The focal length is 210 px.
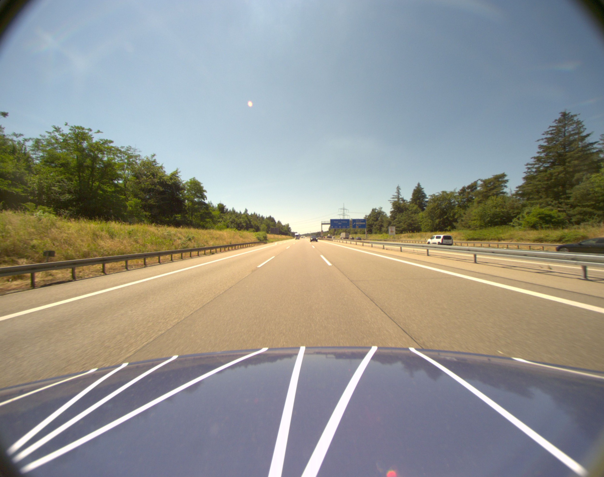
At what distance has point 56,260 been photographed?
997 centimetres

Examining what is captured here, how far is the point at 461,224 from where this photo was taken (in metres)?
56.9

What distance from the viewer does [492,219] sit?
44.6 meters

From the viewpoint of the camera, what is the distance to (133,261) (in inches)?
474

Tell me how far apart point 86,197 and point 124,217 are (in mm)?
5644

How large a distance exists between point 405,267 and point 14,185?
30.1 meters

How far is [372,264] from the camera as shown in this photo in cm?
1156

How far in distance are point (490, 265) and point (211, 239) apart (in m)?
29.8

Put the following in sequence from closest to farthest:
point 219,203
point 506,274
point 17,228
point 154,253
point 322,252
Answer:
point 506,274
point 17,228
point 154,253
point 322,252
point 219,203

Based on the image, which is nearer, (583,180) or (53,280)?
(53,280)

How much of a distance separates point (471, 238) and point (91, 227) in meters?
48.3

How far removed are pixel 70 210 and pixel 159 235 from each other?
11.0 m

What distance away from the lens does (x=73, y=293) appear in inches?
281

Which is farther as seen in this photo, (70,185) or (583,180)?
(583,180)

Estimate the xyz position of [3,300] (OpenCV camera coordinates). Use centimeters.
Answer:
(-935, 185, 661)

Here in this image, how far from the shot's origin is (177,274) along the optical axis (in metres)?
10.8

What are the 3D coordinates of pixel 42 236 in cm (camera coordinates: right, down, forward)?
(-1348, -21, 1094)

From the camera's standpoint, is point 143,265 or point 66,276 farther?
point 143,265

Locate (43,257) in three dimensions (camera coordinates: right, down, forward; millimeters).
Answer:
(-12040, 756, 9848)

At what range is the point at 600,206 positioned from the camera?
31716mm

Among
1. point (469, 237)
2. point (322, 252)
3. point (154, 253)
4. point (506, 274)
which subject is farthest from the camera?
point (469, 237)

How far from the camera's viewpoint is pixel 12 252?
30.1 ft

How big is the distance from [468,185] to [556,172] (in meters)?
25.4
